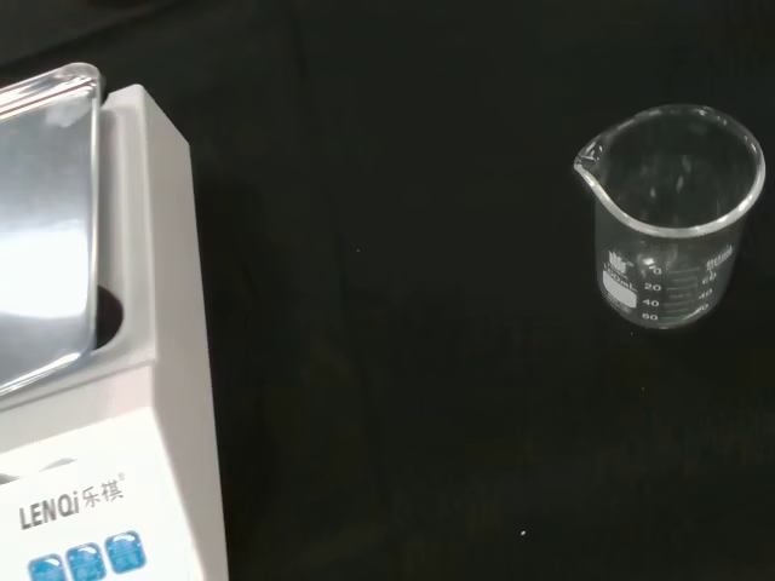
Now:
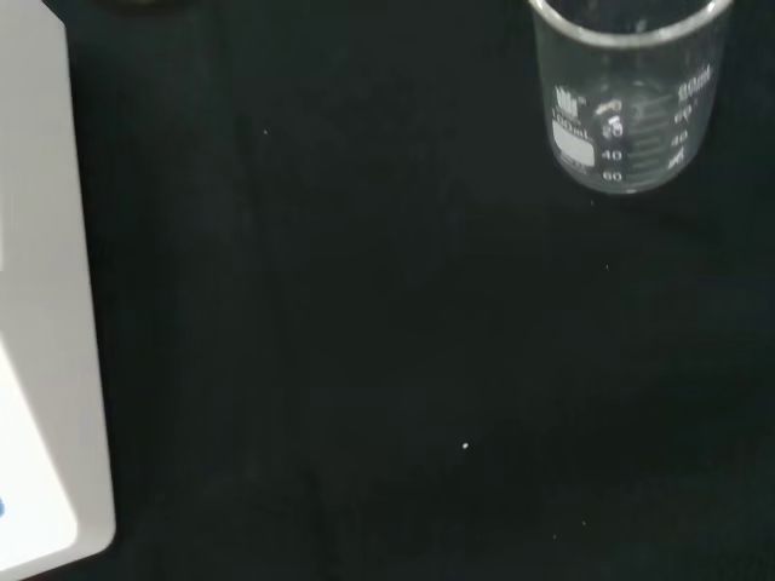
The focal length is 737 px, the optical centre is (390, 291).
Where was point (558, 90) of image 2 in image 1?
[611, 253]
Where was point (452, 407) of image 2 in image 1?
[512, 499]
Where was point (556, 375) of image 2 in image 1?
[600, 478]
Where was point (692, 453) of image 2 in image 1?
[710, 551]
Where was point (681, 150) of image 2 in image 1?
[706, 301]
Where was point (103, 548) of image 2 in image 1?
out of view
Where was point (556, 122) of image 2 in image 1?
[606, 273]
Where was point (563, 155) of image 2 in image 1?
[610, 296]
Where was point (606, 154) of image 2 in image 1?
[646, 301]
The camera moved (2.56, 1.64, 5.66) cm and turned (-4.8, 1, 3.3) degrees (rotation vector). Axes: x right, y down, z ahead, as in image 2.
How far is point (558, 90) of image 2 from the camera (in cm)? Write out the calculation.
Match in image 1: (611, 253)
Lens distortion: small
Corrected for the turn = (611, 253) rotated by (4.8, -1, -3.3) degrees = (595, 179)
Shift in y = 179 - 90 = 89 px
Pixels from centre = 179 - 291 = -112 px
Depth = (focal length · move down - pixels from centre · move ahead) / shift = (737 · 1.64 - (-112) · 5.66) / 89 = (1208.68 - (-633.92)) / 89 = 1842.6 / 89 = 20.7 cm
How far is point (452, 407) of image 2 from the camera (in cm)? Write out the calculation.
Match in image 1: (512, 499)
Lens distortion: small
Corrected for the turn = (512, 499) rotated by (4.8, -1, -3.3) degrees = (506, 427)
Shift in x = 506 - 452 = 54 px
Pixels from centre = 506 - 390 = 116 px
Depth = (focal length · move right - pixels from centre · move ahead) / shift = (737 · 2.56 - 116 · 5.66) / 54 = (1886.72 - 656.56) / 54 = 1230.16 / 54 = 22.8 cm
